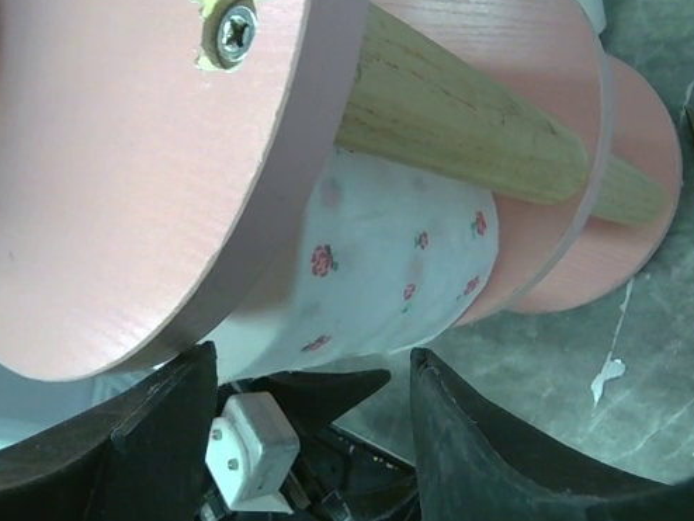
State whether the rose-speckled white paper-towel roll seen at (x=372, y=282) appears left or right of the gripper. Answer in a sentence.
From the hand's current position, the rose-speckled white paper-towel roll seen at (x=372, y=282) is to the right.
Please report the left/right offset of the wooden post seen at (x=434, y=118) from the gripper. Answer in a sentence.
In the left-right direction, the wooden post seen at (x=434, y=118) is displaced from the claw by 3.0 cm right.
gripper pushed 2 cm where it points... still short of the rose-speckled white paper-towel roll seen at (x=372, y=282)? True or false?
true
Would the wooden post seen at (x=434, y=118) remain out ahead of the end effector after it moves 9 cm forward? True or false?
false
